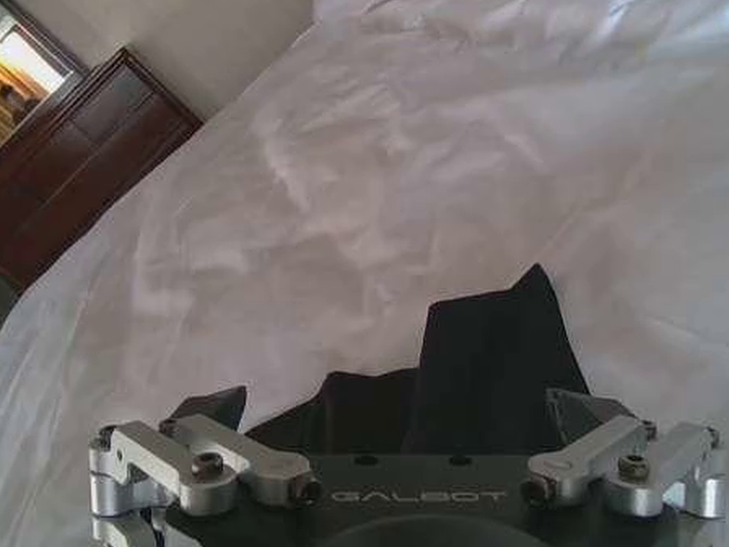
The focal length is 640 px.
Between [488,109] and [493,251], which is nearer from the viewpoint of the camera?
[493,251]

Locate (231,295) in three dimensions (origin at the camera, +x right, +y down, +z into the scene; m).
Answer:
(-0.134, 0.022, 0.648)

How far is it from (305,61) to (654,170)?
932 mm

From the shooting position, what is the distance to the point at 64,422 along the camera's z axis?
0.718m

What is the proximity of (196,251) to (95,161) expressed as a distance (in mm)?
2329

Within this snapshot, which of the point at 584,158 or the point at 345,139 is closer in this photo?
the point at 584,158

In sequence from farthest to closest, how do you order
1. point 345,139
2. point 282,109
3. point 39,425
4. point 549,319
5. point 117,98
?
point 117,98 > point 282,109 > point 39,425 > point 345,139 > point 549,319

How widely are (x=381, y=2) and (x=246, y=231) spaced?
1.834 feet

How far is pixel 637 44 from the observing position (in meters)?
0.464

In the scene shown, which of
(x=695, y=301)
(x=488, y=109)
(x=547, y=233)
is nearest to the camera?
(x=695, y=301)

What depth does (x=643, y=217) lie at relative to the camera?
13.07 inches

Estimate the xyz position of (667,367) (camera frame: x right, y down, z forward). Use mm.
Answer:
(128, 39, 268)

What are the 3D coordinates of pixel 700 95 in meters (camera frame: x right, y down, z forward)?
(0.198, -0.105, 0.369)

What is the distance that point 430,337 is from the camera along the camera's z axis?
1.227 ft

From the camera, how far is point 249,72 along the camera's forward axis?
10.911 feet

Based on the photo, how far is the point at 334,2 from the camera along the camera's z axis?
4.342ft

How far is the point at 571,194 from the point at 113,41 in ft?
10.622

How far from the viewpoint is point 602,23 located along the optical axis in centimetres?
51.0

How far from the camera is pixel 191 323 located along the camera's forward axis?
2.194ft

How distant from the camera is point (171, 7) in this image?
10.272 ft

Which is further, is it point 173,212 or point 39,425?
point 173,212

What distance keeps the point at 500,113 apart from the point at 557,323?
246 mm

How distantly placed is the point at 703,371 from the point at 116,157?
116.91 inches
